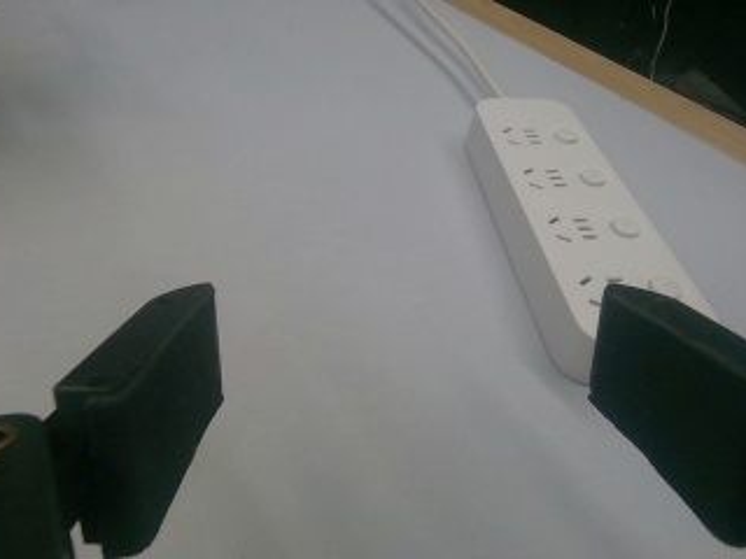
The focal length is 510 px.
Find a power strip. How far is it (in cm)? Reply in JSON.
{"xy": [583, 243], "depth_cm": 25.2}
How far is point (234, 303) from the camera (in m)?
0.25
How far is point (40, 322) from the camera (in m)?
0.23
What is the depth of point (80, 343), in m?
0.23
